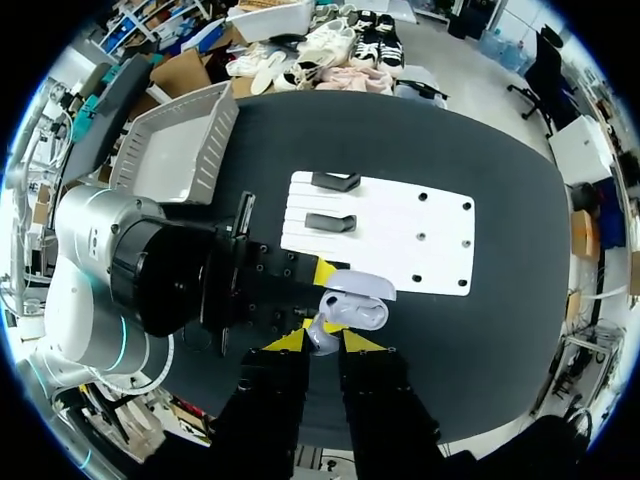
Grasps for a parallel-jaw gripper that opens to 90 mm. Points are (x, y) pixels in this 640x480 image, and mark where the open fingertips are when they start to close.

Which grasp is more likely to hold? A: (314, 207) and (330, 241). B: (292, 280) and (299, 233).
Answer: A

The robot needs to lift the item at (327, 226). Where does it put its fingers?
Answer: [[337, 208], [337, 242]]

